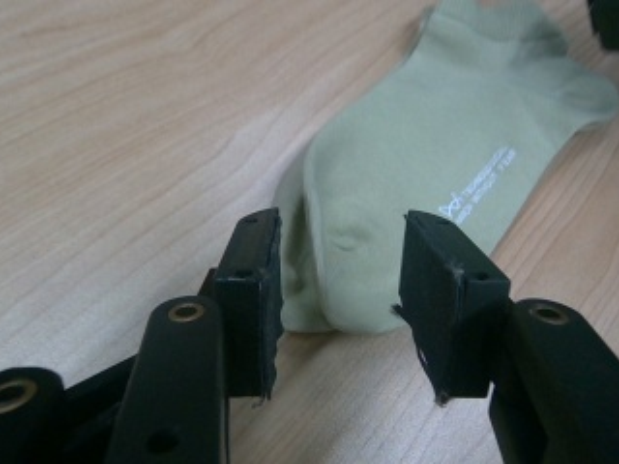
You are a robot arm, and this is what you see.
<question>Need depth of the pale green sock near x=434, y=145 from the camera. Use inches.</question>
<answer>6.7in.</answer>
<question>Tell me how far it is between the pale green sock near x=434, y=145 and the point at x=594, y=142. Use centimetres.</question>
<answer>8.8cm.</answer>
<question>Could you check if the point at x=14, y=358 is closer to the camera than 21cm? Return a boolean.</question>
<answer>True</answer>
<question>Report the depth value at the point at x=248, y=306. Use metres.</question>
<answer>0.075m.</answer>
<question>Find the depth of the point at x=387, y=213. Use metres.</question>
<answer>0.149m.</answer>
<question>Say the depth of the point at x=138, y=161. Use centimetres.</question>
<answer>15.6cm.</answer>
